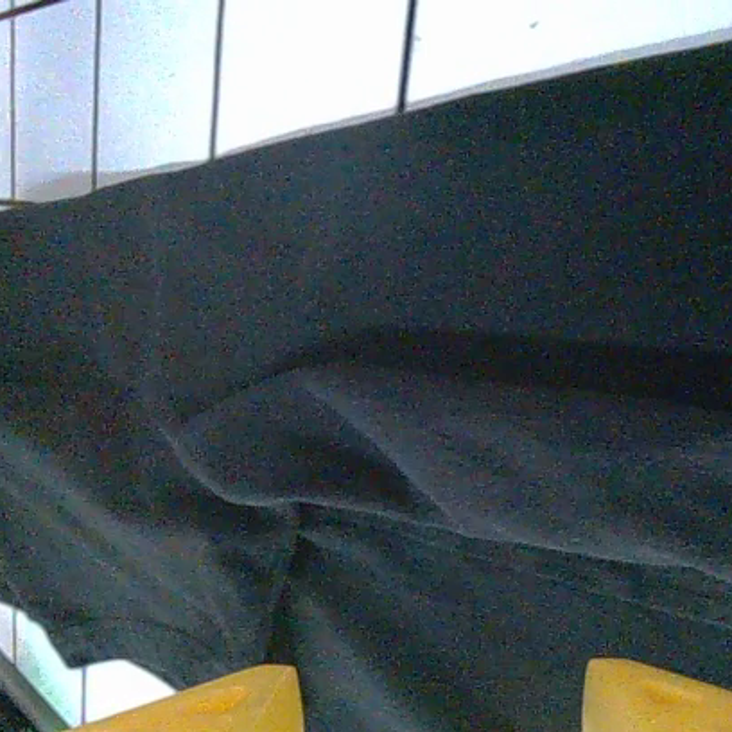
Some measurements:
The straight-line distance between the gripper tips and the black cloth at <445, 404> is 99 mm.
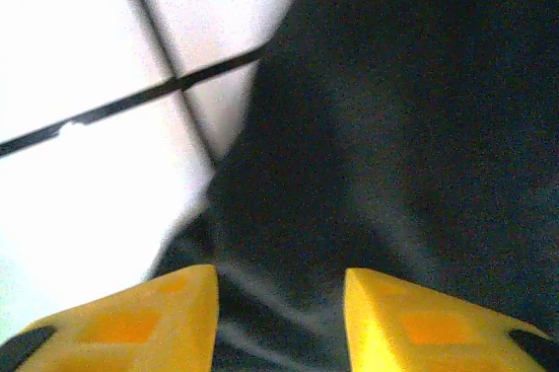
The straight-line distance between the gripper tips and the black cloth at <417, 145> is 64 mm.
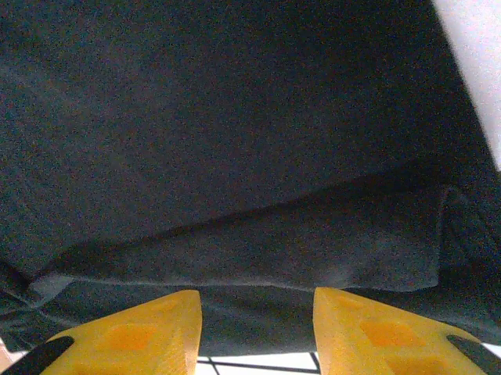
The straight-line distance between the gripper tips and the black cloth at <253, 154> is 81 mm.
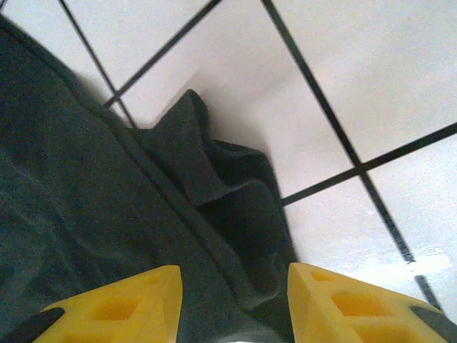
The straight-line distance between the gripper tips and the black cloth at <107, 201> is 119 mm.
